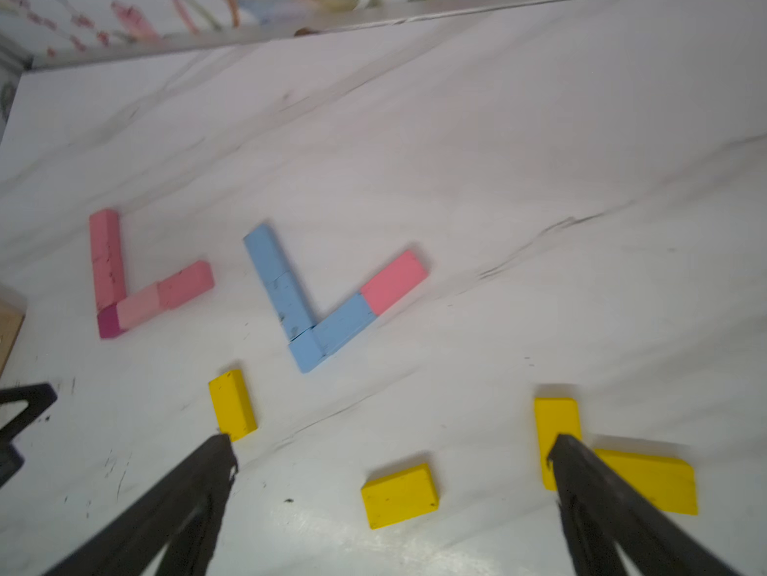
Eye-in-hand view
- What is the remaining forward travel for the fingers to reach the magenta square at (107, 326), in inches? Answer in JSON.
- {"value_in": 9.7}
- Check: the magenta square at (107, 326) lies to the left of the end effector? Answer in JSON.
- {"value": true}
